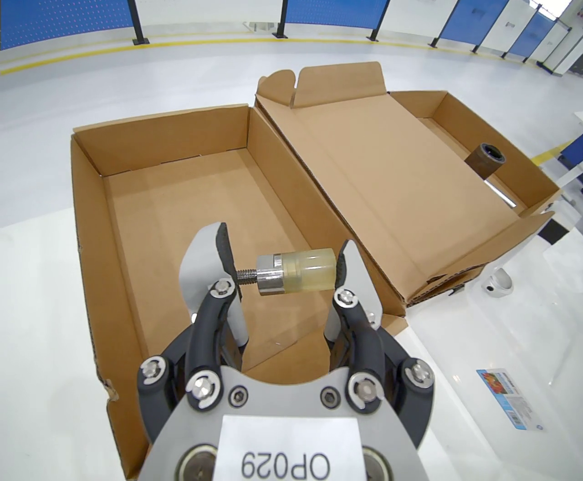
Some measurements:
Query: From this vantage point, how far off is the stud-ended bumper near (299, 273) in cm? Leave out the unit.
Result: 13.3
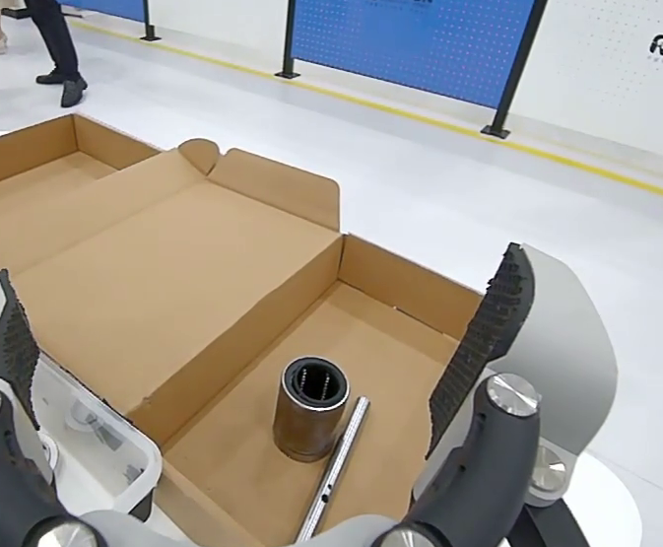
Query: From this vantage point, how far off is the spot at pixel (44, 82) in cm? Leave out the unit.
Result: 258.3
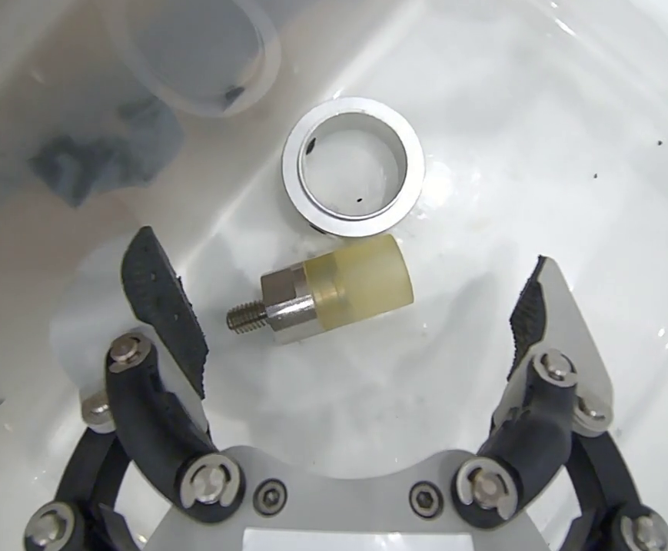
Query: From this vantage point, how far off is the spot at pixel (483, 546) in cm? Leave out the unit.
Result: 5.4
